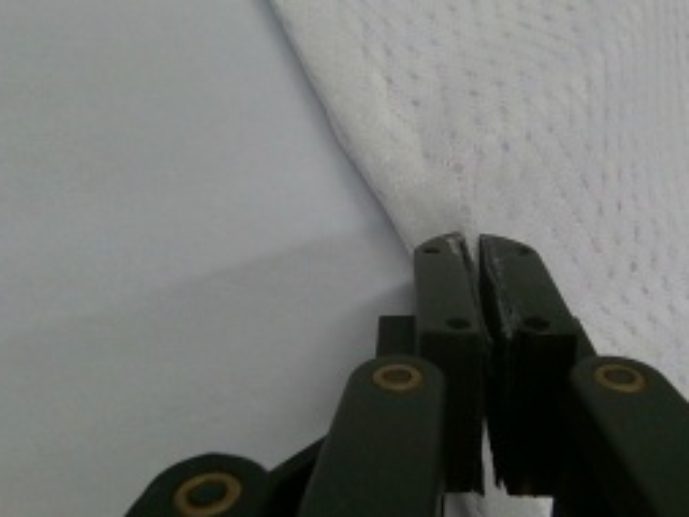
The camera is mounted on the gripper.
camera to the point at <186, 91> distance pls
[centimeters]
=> 12.0 centimeters
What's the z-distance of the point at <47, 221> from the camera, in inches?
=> 4.2 inches
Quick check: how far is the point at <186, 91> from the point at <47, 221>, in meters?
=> 0.035 meters
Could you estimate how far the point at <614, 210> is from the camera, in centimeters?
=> 12.2 centimeters
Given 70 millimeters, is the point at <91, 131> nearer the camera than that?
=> No
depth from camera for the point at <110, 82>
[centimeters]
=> 11.7 centimeters
